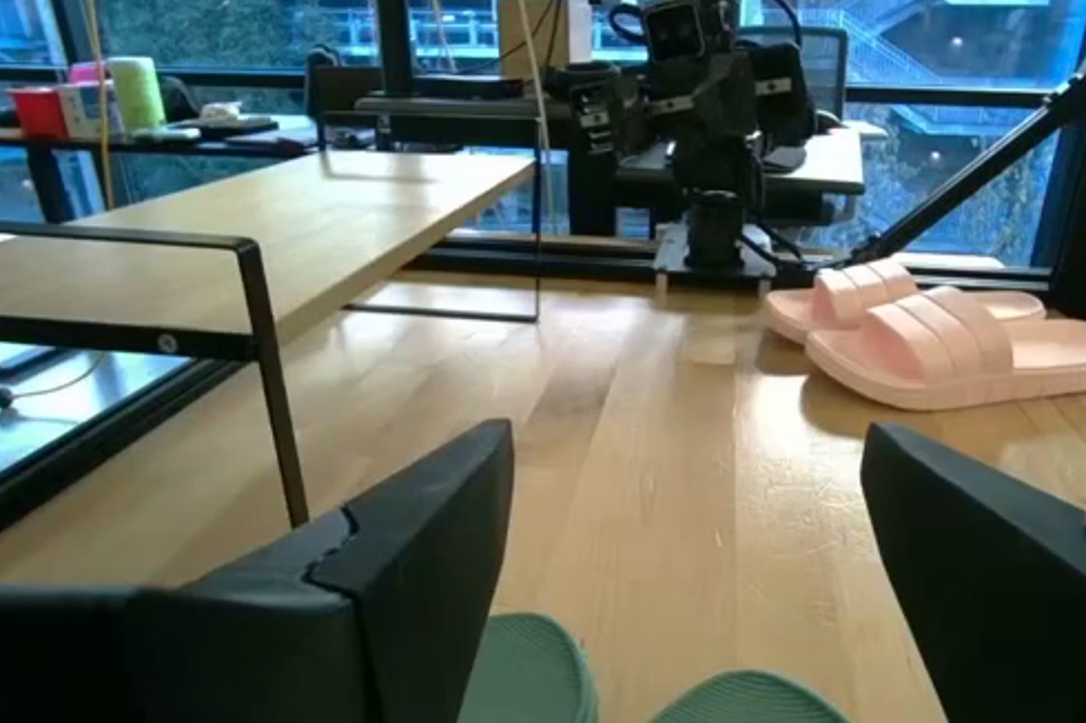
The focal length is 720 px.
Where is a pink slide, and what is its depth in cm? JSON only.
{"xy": [929, 355], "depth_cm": 50.1}
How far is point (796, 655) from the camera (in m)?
0.307
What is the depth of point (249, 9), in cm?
266.4
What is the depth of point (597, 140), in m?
0.586
